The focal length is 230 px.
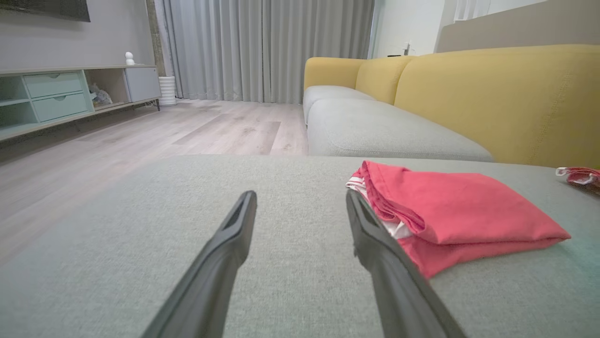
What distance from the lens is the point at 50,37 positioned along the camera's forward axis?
5.366 feet

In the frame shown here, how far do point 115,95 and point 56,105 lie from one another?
734mm

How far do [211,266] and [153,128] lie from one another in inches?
91.58

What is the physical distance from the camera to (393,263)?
0.071 metres

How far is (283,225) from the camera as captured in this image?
0.878ft

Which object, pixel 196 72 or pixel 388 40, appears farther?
pixel 196 72

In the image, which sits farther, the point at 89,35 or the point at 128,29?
the point at 128,29

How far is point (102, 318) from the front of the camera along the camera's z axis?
17.2 centimetres

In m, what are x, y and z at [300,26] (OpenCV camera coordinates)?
(0.010, -2.136, 3.157)

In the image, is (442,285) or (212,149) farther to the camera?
(212,149)

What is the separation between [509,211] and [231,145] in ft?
5.257

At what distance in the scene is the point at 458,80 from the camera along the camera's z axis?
3.161 ft

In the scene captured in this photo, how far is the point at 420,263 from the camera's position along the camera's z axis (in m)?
0.211

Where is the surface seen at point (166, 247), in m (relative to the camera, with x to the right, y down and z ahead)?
(-0.139, 0.071, 0.235)

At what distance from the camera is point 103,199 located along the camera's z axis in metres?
0.326

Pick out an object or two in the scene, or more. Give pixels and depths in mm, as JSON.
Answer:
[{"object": "garment", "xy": [450, 211], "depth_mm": 251}, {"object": "low cabinet", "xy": [56, 94], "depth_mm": 1447}]

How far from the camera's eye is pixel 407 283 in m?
0.064

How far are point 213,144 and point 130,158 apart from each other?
51.4 centimetres
